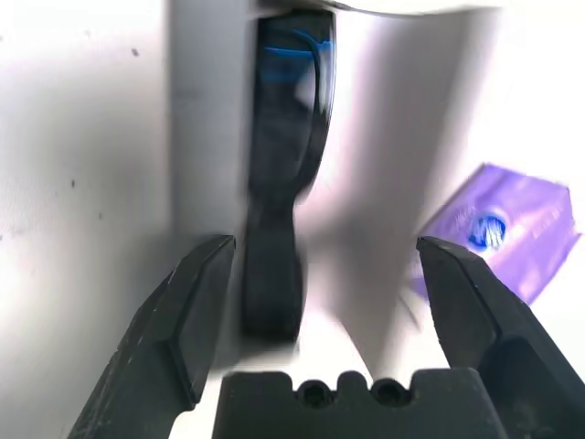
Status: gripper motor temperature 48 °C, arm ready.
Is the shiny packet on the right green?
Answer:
No, it's purple.
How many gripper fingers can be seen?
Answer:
There are two gripper fingers in view.
How far away does the spot at pixel (182,55) sit from the point where this was shot? In centimetres, please.
Answer:
Looks like 12.2 centimeters.
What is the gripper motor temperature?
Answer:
The gripper motor temperature is 48 °C.
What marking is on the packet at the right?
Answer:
A round blue and white logo
What's the depth to the black sunglasses seen at (284,138)? In centimetres, please.
Answer:
That's 13.0 centimeters.
